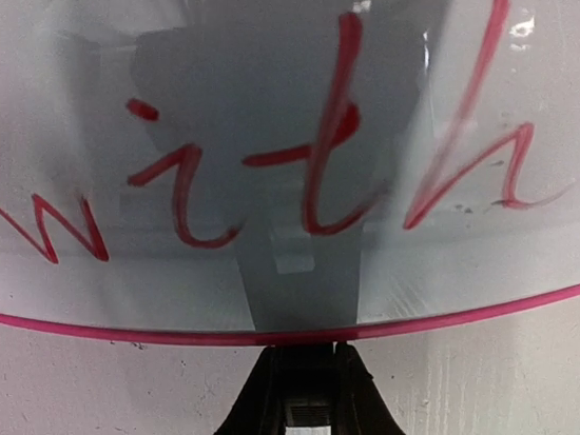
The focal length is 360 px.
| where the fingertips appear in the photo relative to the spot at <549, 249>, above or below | below |
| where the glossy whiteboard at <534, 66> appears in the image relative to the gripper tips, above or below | above |
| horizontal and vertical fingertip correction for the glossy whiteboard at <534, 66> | 1.2 inches right; 3.3 inches up |
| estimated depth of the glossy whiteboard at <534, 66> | 1.6 inches |
